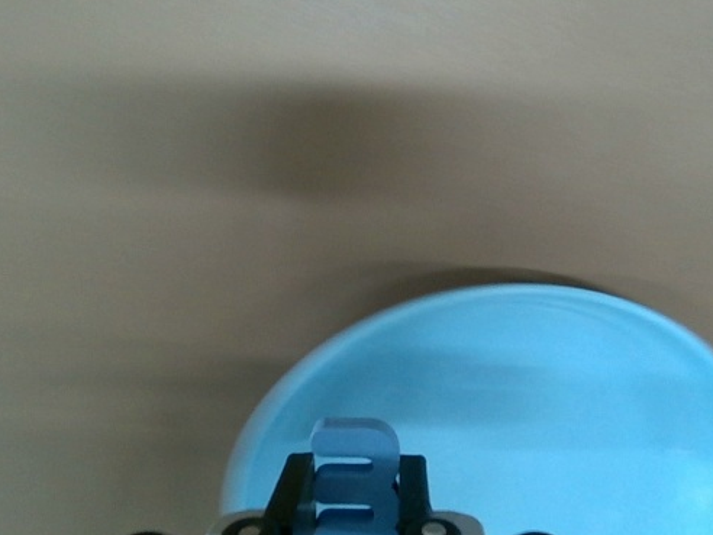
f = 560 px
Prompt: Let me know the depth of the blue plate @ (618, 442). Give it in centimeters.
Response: 21.5 cm

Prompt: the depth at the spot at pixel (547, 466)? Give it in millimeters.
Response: 220 mm

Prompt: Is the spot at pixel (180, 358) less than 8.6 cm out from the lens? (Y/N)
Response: N

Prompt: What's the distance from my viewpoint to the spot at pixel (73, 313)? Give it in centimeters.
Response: 20.5 cm

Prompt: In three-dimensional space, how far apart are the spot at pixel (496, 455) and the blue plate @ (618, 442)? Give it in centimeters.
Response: 4.9 cm

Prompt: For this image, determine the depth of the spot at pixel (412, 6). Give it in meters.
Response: 0.167 m

